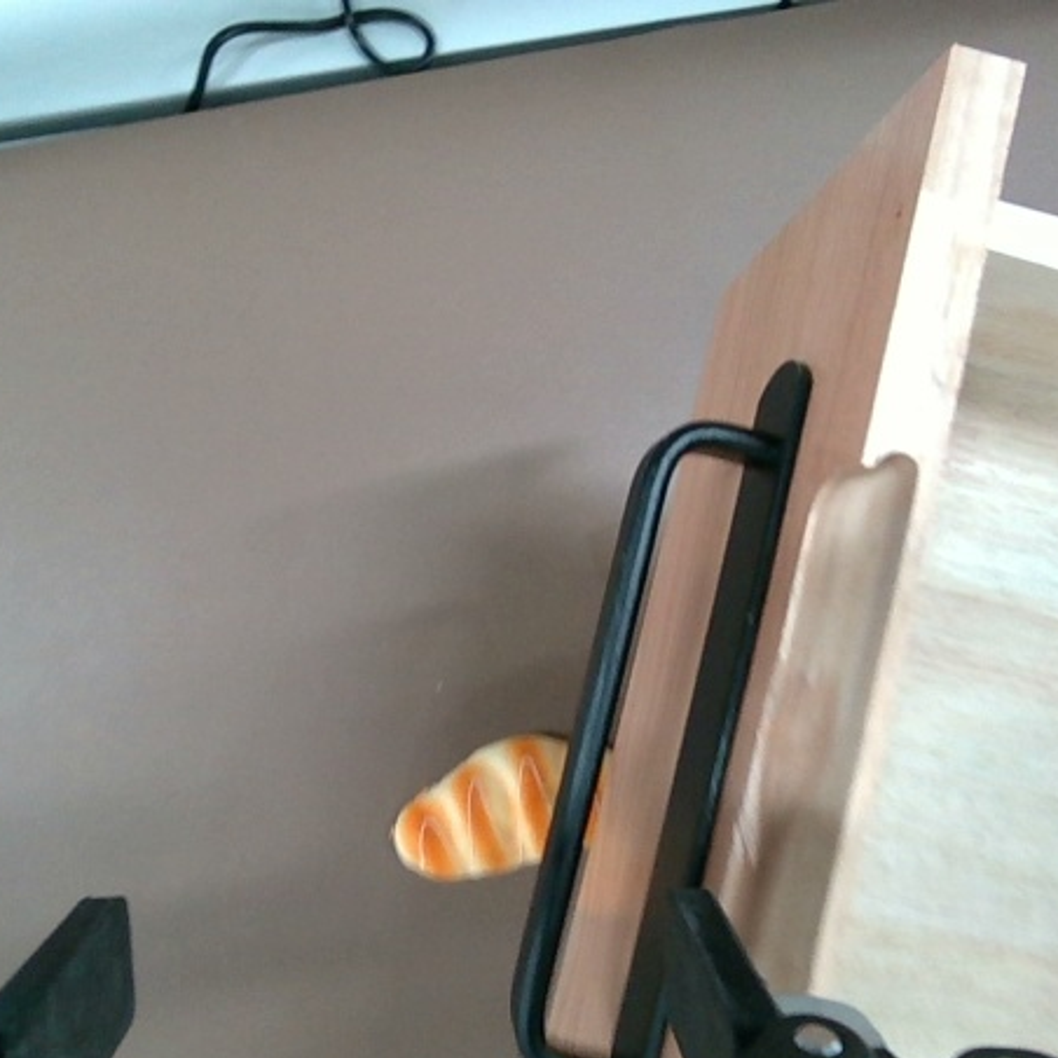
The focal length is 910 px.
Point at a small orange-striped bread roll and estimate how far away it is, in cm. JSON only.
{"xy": [488, 808], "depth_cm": 44.5}
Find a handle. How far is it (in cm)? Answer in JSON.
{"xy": [602, 672], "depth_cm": 22.4}
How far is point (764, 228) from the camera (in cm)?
50.0
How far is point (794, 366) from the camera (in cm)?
22.6
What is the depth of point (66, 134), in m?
0.484
